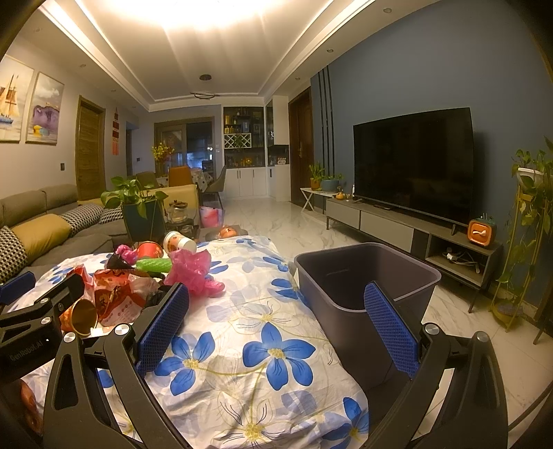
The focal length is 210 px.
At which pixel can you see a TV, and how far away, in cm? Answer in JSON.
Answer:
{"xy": [415, 166], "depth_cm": 145.8}

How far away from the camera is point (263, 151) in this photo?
510.2 centimetres

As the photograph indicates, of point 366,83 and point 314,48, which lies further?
point 314,48

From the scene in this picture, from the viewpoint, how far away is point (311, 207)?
3.611 meters

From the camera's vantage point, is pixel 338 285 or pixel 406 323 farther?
pixel 338 285

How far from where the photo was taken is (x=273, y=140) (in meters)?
4.532

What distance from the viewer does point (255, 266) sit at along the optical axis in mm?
463

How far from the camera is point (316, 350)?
262 millimetres

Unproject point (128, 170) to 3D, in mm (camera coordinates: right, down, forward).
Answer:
(-3442, -1301, 3992)

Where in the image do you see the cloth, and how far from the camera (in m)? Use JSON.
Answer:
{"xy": [242, 363], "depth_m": 0.228}

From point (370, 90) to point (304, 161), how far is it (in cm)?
217.3

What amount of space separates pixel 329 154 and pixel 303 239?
1519 millimetres

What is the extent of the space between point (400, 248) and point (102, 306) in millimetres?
1757

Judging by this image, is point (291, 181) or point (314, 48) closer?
point (314, 48)

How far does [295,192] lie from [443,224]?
11.428ft

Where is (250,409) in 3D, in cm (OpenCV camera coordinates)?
(-2.9, 20.7, 17.5)

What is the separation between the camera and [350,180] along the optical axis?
265.8cm

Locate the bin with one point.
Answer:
(359, 290)

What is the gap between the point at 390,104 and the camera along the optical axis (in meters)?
1.706

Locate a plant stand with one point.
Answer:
(534,249)

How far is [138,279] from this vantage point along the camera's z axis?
0.306 meters
